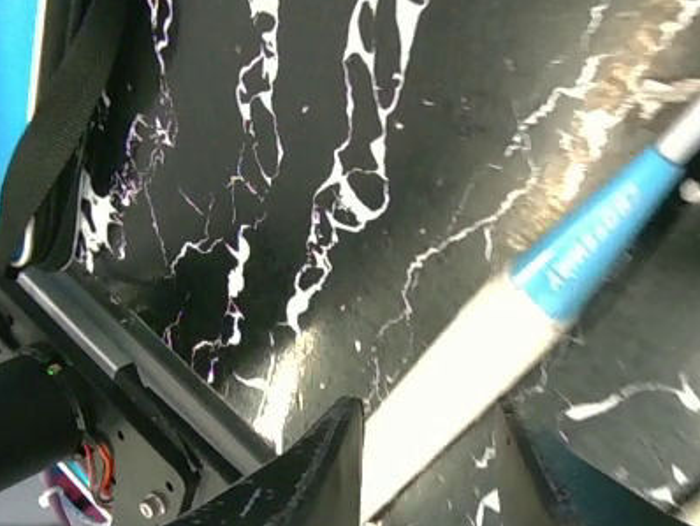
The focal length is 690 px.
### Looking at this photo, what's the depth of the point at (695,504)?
Around 185 mm.

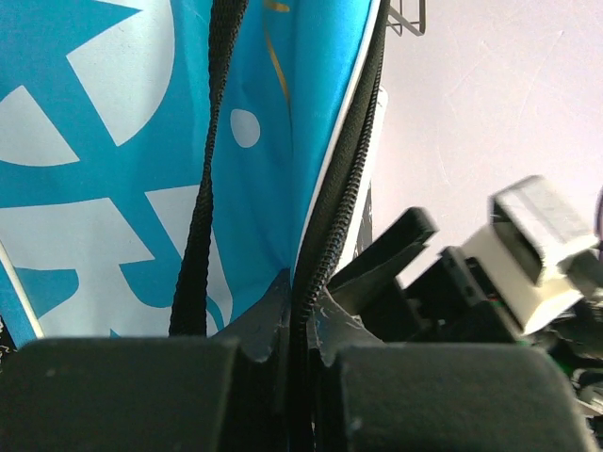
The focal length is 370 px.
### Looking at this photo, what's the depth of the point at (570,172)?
Around 677 mm.

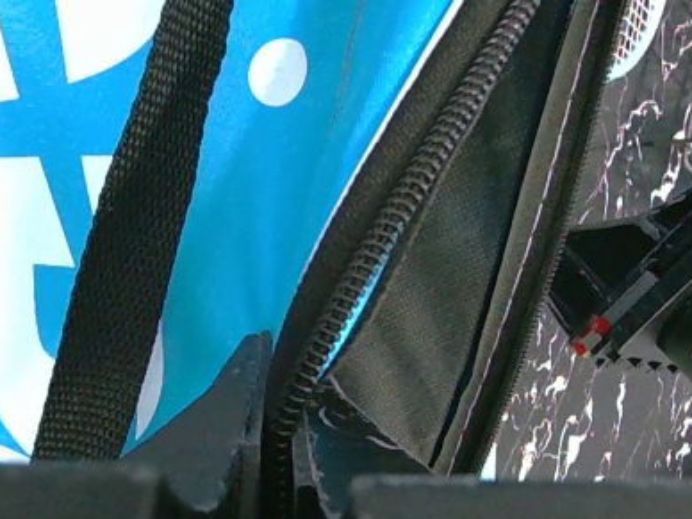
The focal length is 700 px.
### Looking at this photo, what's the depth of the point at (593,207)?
Around 463 mm.

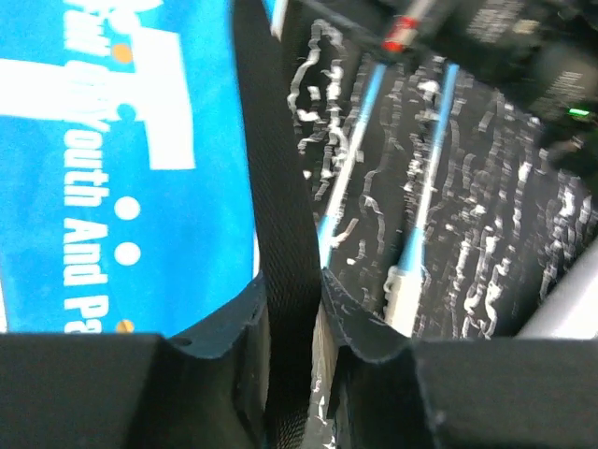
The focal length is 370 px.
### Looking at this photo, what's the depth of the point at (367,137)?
Around 333 mm.

